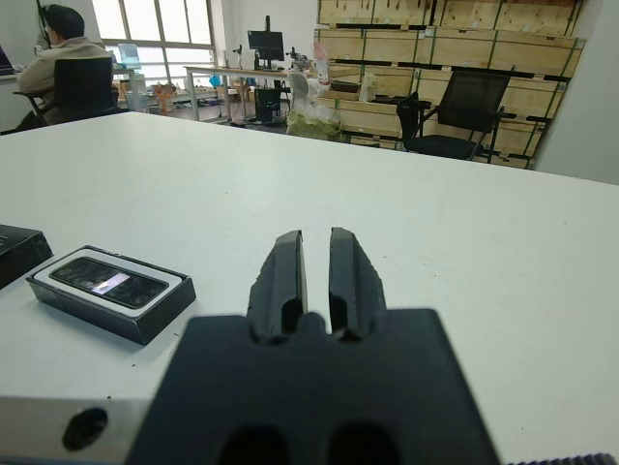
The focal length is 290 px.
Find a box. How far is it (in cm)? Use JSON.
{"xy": [140, 326], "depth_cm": 17.6}
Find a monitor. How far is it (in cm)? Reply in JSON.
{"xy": [267, 43], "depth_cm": 316.4}
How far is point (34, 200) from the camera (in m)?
0.346
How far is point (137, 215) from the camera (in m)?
0.326
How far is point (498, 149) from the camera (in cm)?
226.1
